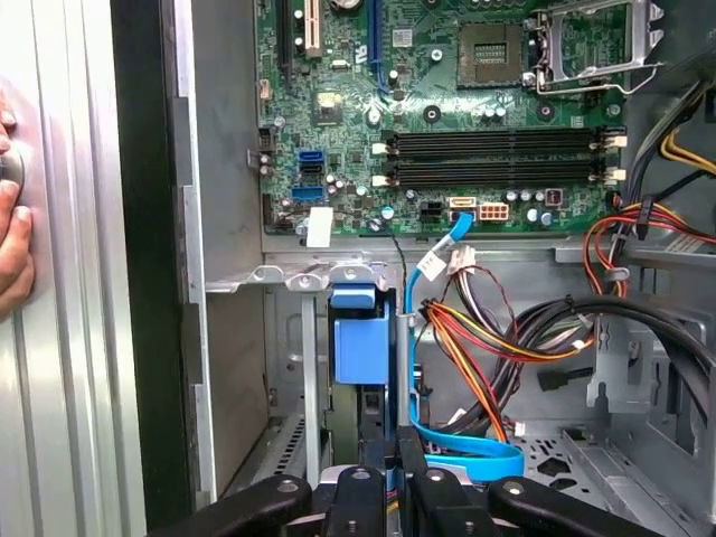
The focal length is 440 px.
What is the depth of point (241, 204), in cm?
28.5
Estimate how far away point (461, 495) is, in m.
0.102
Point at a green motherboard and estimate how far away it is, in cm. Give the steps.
Pixel: (441, 81)
Edge pixels: (258, 118), (621, 118)
Size in pixels = 621 − 258 = 363 px
Actual size ≈ 24.5 cm
Depth = focal length × actual size / size in pixels = 440 × 24.5 / 363 = 29.7 cm
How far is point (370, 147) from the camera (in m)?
0.306
